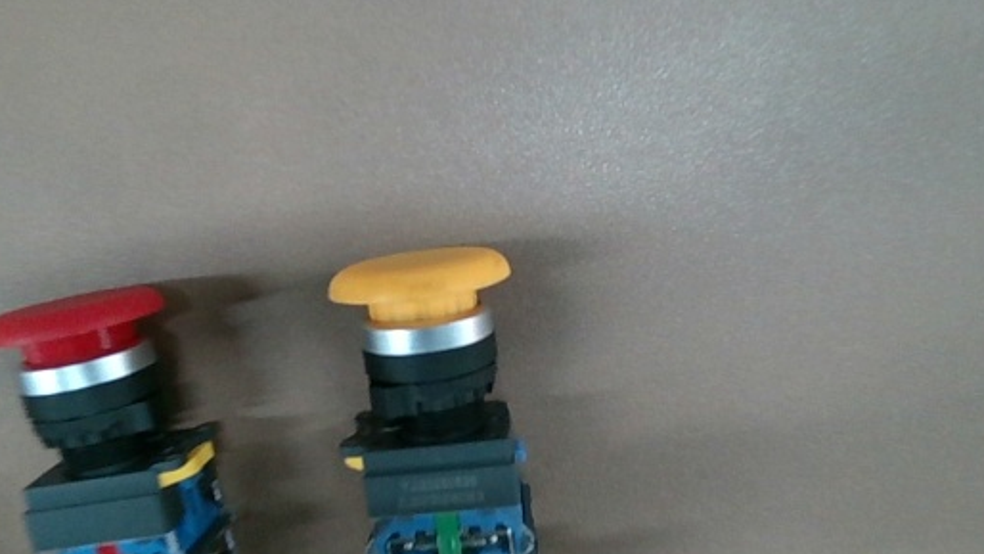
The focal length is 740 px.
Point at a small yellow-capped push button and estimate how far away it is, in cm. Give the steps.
Location: (429, 286)
Edge pixels: (332, 298), (507, 277)
Span in the image = √((507 − 332)² + (298 − 277)²) = 176 px
True span ≈ 3.7 cm
Depth = focal length × true span ÷ span in the image = 740 × 3.7 ÷ 176 = 15.6 cm
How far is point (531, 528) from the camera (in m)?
0.166
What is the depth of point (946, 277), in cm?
17.3
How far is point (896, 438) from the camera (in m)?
0.180
